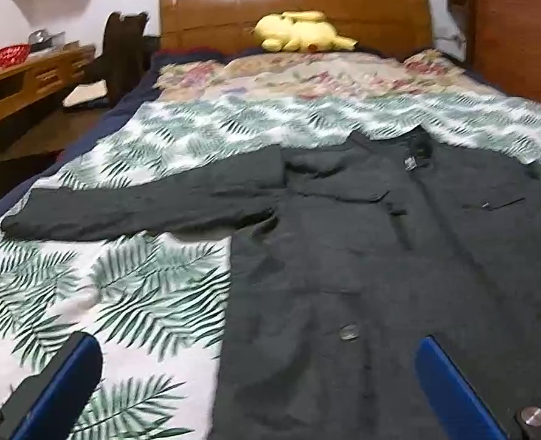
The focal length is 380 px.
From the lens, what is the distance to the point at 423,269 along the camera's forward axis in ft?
1.174

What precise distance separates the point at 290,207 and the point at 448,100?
32.01 inches

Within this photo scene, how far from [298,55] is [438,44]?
97.0 cm

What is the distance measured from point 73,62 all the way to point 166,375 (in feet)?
6.163

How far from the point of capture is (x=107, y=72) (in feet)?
3.912

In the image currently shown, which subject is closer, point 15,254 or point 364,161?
point 15,254

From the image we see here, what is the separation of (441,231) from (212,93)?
1005mm

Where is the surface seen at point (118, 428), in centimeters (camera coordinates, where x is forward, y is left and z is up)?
(21.7, 10.6, -14.5)

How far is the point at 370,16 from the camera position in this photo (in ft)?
5.640

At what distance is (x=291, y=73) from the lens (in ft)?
4.801

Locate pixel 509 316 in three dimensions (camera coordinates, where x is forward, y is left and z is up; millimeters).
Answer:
(284, -220, -86)

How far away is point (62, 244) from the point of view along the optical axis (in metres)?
0.460

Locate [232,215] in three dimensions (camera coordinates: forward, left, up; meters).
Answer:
(0.447, 0.045, 0.005)

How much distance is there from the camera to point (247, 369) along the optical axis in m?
0.250

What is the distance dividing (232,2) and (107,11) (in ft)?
2.386

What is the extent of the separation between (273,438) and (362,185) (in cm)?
41.1

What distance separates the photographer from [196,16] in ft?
5.614

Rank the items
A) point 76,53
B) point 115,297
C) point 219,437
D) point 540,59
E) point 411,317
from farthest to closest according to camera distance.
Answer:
point 76,53 → point 540,59 → point 115,297 → point 411,317 → point 219,437

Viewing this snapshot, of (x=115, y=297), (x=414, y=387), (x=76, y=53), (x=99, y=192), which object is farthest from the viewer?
(x=76, y=53)

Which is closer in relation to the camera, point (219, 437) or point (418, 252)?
point (219, 437)

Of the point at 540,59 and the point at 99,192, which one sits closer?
the point at 99,192

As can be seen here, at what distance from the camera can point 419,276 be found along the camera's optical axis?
0.347 metres

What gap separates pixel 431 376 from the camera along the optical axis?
0.325 ft
